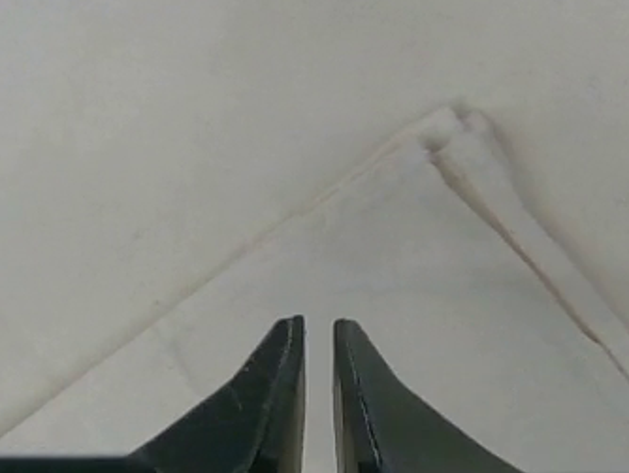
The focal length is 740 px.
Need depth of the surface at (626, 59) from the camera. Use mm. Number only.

186

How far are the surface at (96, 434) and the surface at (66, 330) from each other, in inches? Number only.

1.4

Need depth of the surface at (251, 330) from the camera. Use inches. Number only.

8.9

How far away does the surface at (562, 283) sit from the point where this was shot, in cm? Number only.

20.1

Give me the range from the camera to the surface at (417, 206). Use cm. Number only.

20.6

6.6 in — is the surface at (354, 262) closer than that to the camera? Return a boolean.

false

